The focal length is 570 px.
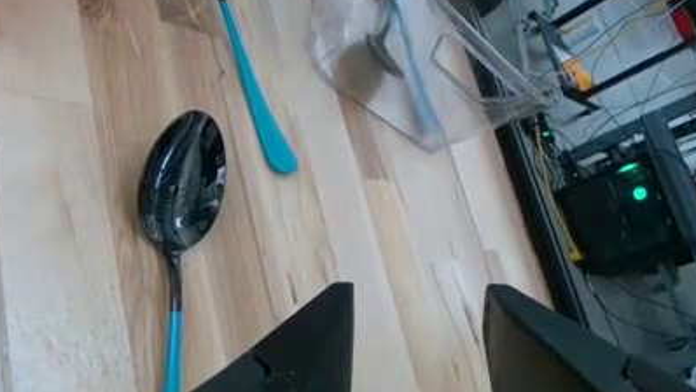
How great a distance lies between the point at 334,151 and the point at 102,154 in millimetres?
158

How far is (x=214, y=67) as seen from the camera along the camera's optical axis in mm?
332

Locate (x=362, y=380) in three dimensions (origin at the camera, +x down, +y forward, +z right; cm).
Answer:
(10.5, 32.1, 0.9)

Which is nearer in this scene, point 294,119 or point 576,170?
point 294,119

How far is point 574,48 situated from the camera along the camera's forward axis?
3.486 m

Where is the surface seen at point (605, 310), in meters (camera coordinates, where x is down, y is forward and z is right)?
(0.581, 2.820, 1.310)

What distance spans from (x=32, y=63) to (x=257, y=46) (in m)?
0.143

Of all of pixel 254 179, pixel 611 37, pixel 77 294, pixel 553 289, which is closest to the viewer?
pixel 77 294

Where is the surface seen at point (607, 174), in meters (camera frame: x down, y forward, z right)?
(-0.110, 2.827, 1.313)

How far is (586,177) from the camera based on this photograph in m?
2.901

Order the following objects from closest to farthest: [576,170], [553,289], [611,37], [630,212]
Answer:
1. [553,289]
2. [630,212]
3. [576,170]
4. [611,37]

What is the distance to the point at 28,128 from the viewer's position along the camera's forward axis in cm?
24.2

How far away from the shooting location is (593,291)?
281.4 cm

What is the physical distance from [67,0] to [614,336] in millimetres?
3006

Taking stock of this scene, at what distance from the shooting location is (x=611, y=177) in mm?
2811

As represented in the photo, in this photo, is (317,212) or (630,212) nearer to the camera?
(317,212)

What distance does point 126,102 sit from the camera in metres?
0.281

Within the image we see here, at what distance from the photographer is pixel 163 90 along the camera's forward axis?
0.983 feet

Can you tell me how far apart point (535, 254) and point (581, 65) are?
10.559 feet

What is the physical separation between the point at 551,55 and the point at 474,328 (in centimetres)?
332.7

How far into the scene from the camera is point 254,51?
14.28 inches

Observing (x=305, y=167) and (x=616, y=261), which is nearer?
(x=305, y=167)

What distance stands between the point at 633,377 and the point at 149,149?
0.254m
